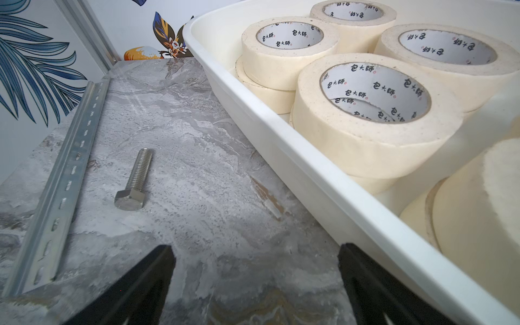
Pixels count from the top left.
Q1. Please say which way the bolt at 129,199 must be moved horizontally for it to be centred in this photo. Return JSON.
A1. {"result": "right"}

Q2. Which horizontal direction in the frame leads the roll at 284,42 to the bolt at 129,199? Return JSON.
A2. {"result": "left"}

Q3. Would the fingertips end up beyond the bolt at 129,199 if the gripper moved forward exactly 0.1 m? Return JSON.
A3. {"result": true}

